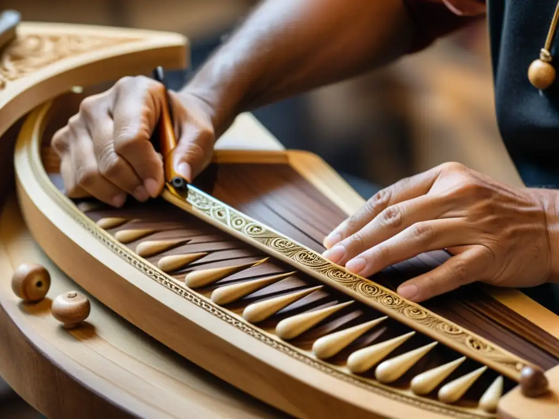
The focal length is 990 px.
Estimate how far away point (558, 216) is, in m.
0.590
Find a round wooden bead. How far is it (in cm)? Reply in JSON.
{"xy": [30, 282], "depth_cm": 59.0}
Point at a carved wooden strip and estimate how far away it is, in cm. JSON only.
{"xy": [350, 282], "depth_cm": 55.4}
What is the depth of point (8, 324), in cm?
58.6
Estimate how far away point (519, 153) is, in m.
0.706
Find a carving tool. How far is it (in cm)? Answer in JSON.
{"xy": [168, 142], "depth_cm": 66.4}
